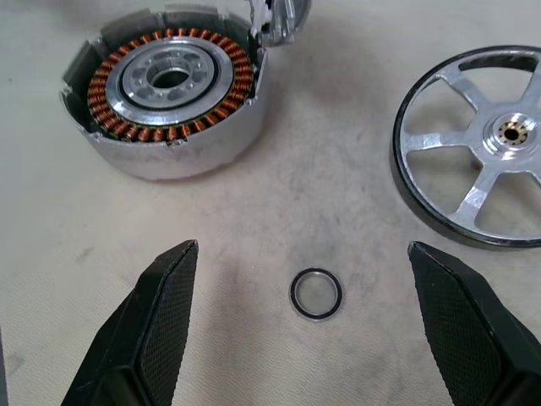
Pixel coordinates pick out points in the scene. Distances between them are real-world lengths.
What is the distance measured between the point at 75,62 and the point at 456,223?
7.64 inches

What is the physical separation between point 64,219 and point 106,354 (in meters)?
0.106

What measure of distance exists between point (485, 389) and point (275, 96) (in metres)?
0.152

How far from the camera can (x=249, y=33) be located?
0.158 metres

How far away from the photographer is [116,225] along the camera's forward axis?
0.144 meters

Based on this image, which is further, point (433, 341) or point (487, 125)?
point (487, 125)

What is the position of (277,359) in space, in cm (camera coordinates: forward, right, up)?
(11.7, 0.3, -5.5)

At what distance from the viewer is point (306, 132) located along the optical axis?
16.6cm

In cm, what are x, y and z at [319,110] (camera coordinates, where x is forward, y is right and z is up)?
(17.3, 2.6, 4.7)

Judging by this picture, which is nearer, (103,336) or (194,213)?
(103,336)

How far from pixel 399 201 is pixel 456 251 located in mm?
30

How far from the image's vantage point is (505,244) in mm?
124

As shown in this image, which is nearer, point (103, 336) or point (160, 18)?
point (103, 336)

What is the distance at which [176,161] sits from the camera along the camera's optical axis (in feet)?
0.473

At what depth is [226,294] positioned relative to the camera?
0.129 m

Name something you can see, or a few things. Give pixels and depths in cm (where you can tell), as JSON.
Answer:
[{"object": "spoked rotor", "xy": [490, 144], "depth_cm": 13.6}, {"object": "tiny loose ring", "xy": [317, 293]}]

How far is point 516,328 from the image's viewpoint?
0.065m

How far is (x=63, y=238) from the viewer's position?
0.465 feet
